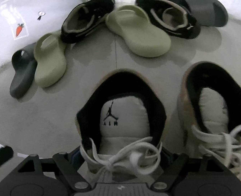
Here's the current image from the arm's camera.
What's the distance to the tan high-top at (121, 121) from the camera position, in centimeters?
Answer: About 12.7 cm from the camera.
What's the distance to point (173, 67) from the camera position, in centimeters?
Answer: About 25.8 cm from the camera.
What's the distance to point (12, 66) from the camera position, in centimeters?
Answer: About 47.4 cm from the camera.
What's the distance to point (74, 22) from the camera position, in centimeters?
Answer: About 32.2 cm from the camera.
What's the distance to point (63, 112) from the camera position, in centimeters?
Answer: About 25.5 cm from the camera.
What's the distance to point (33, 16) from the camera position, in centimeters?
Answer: About 36.1 cm from the camera.
